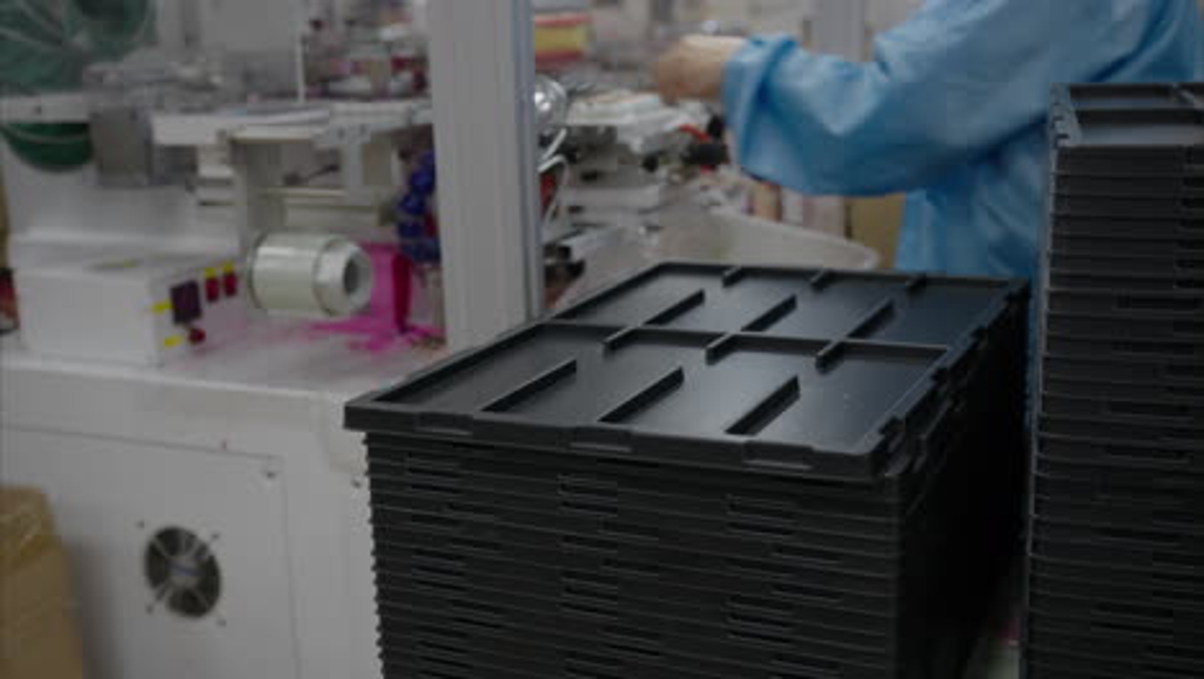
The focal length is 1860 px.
The direct distance between the point at (322,273) and the fan grille at pixel (183,572) works out to 39 centimeters.
Between the black plastic tray at pixel (719,369) and the fan grille at pixel (183,572), the greater distance from the camera belongs to the fan grille.
The point at (312,536) appears at a camera distance of 190 centimeters.
The scene depth at the point at (322,273) is 187 centimeters.
Taking depth into account, the black plastic tray at pixel (719,369) and the point at (42,358) are 98 centimeters apart.
In this image, the depth of the point at (42,358) is roughly 203 centimeters.
Measured in 3D, the distance from the point at (312,536) to the point at (343,60) is 54 centimeters.
